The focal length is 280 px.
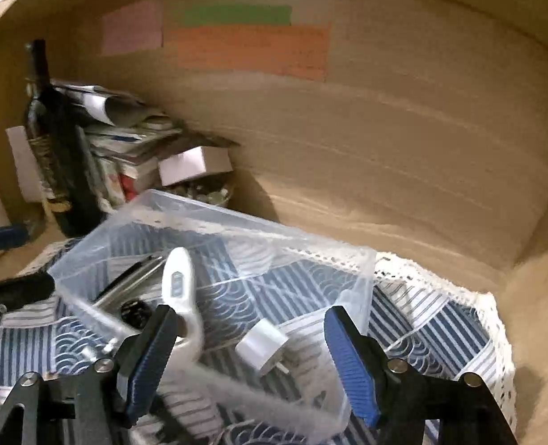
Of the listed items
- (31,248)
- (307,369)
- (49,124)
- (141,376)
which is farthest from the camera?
(31,248)

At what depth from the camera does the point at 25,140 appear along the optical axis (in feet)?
0.96

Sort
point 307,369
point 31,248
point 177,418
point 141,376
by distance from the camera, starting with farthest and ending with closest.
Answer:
1. point 31,248
2. point 307,369
3. point 177,418
4. point 141,376

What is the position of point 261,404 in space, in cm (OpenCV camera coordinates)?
(-0.5, 10.3, 13.2)

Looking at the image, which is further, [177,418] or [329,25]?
[329,25]

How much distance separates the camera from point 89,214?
1.097ft

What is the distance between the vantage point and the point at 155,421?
0.523 feet

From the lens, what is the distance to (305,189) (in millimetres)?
363

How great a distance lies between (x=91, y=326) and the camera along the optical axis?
0.675ft

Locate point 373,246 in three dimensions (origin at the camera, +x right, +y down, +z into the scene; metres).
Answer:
(0.137, 0.031, 0.363)

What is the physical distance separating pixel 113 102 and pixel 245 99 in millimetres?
173

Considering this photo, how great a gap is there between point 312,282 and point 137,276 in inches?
7.70

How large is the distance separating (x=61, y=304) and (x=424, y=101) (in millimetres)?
455

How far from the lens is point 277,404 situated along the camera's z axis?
12.9 cm

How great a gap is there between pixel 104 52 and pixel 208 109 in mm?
247

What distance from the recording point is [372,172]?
31.5cm

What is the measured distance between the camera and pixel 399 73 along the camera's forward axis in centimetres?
24.2

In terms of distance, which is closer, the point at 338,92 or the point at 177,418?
the point at 177,418

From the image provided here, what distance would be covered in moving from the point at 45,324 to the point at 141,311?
0.12 metres

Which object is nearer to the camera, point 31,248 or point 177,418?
point 177,418

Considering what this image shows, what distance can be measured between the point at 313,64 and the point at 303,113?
0.06 metres

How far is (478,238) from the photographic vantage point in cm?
28.8

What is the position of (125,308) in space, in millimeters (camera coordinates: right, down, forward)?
(-149, 86, 240)
